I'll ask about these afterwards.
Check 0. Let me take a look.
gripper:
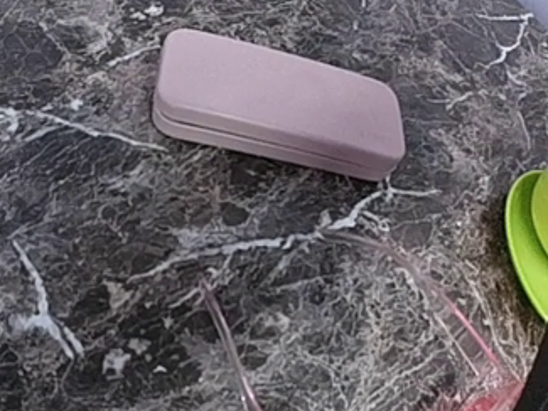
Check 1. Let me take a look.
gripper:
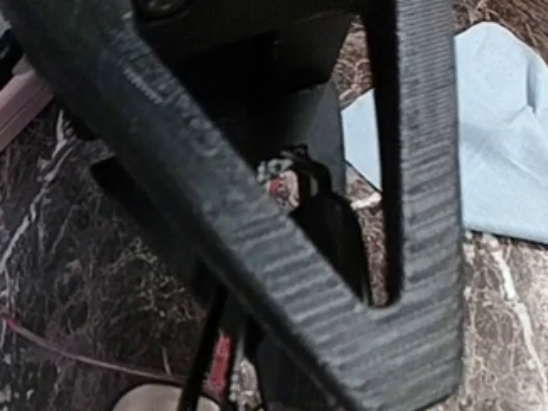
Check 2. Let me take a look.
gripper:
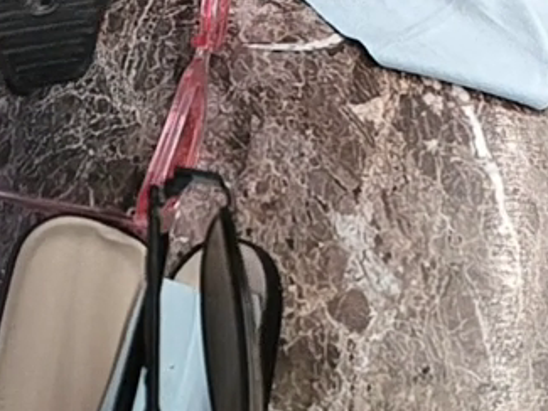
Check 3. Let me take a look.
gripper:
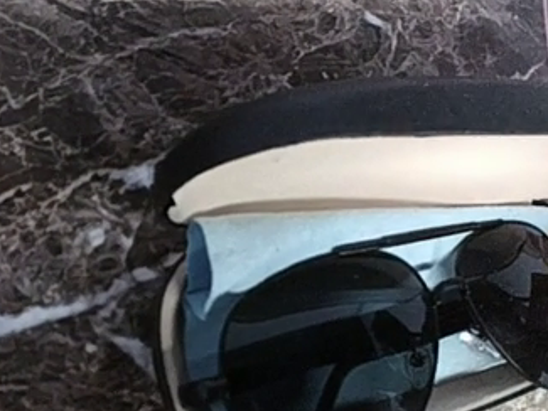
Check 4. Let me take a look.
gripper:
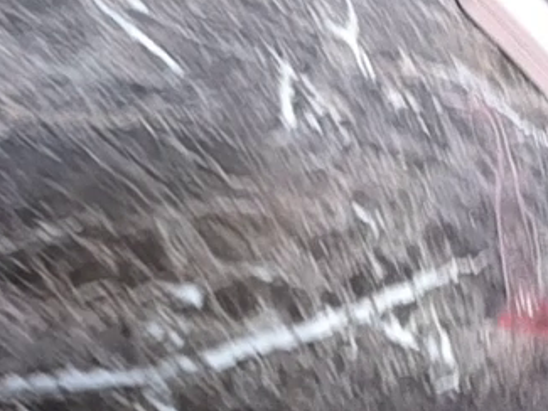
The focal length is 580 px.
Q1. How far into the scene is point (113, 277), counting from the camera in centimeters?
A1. 19.5

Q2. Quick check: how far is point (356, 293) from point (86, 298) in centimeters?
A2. 11.3

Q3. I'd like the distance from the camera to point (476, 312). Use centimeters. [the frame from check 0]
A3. 36.7

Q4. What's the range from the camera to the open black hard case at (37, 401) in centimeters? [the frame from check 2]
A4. 18.0

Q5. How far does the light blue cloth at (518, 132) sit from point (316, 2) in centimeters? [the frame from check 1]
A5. 22.3

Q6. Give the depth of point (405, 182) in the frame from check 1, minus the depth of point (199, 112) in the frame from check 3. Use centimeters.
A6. -8.0

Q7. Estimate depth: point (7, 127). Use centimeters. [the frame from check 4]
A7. 19.9

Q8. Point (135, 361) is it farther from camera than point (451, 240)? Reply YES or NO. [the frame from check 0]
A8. NO

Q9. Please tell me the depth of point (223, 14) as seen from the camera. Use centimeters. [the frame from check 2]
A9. 25.7

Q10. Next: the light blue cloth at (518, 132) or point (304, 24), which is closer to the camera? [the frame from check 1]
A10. point (304, 24)

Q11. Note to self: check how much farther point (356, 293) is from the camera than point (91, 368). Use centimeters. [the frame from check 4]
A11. 6.5

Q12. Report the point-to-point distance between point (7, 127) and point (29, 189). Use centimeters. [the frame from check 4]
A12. 2.8

